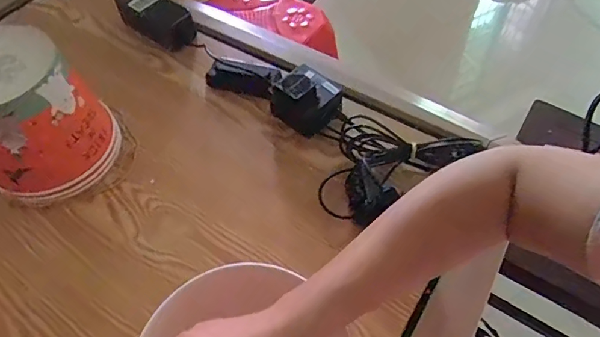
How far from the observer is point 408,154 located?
0.583m

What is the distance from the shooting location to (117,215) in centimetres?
57.4

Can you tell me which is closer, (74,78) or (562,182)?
(562,182)

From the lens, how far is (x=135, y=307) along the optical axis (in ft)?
1.673

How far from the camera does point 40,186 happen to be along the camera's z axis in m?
0.563

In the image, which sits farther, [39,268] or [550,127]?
[550,127]

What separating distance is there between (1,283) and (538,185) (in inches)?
21.88

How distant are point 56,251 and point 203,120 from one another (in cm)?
24.5

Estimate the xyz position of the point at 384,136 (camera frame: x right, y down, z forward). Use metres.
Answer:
(0.106, -0.039, 0.581)

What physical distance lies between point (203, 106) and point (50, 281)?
29.6 cm

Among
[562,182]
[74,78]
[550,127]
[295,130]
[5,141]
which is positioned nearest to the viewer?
[562,182]

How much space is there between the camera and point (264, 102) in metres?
0.669

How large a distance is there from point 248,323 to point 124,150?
38.9 cm

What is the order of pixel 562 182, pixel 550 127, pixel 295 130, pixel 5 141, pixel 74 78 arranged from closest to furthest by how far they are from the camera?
pixel 562 182 < pixel 5 141 < pixel 74 78 < pixel 295 130 < pixel 550 127

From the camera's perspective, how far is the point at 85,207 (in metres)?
0.581

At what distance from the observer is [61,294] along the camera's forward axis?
0.523 metres

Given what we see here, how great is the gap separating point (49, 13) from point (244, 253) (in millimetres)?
569

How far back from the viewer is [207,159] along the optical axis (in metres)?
0.621

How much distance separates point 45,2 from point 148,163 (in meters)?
0.413

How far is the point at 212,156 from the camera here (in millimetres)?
624

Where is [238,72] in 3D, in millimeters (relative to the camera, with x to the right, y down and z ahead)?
(-87, -136, 668)

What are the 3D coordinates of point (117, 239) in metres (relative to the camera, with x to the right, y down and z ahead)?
(-0.214, 0.083, 0.556)
